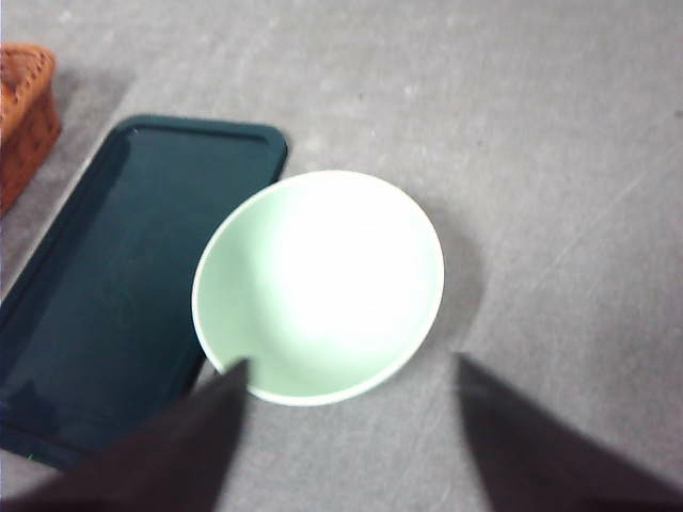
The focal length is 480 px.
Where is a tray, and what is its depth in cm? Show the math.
Position in the image: (102, 289)
Edge pixels: (48, 464), (190, 120)
Span in pixels = √((190 − 48)² + (464 − 120)²) = 372 px
Actual span ≈ 26.4 cm
Distance from the camera = focal length × actual span ÷ span in pixels = 480 × 26.4 ÷ 372 = 34.1 cm
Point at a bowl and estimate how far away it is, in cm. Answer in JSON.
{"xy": [318, 287], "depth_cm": 31.6}
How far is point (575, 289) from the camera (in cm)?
28.3
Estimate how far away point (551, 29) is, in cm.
38.8
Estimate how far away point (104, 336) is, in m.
0.32
